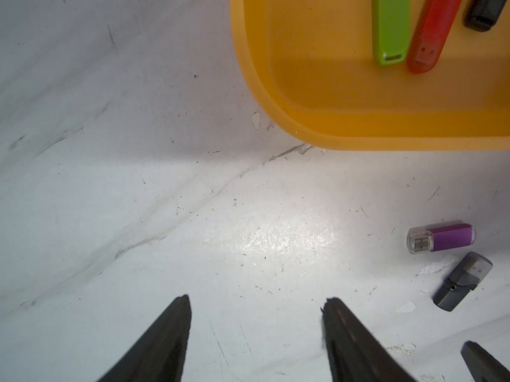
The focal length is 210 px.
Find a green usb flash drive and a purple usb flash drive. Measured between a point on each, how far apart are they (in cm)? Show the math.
Green usb flash drive: pixel (384, 44), depth ≈ 13.3 cm
Purple usb flash drive: pixel (453, 236), depth ≈ 17.1 cm
Offset across the image ≈ 14.3 cm
Depth offset = 17.1 - 13.3 = 3.8 cm
Total distance = sqrt(offset across the image^2 + depth offset^2) = sqrt(14.3^2 + 3.8^2) = 14.8 cm
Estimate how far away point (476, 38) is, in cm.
14.0
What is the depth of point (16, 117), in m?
0.157
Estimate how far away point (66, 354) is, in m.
0.215
